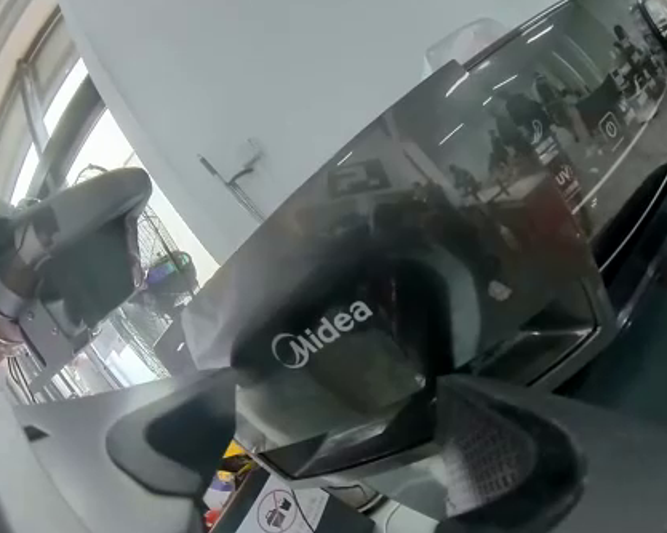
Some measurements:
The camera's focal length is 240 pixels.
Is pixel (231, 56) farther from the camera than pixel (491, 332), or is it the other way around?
Pixel (231, 56).
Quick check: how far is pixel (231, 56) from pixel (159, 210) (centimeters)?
84.6 centimeters.
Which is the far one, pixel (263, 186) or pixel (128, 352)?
Pixel (128, 352).
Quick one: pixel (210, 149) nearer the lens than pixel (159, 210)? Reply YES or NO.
YES.
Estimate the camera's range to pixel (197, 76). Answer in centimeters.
75.1 centimeters.
